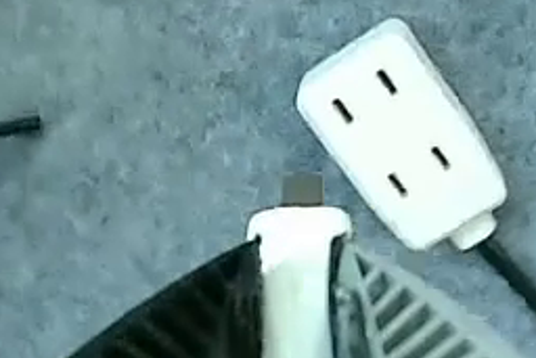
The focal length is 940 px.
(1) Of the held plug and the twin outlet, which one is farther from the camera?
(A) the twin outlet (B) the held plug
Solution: (A) the twin outlet
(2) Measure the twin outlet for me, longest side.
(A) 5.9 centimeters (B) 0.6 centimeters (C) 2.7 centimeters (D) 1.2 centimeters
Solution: (A) 5.9 centimeters
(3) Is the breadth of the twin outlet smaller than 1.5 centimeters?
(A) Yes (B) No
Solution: (B) No
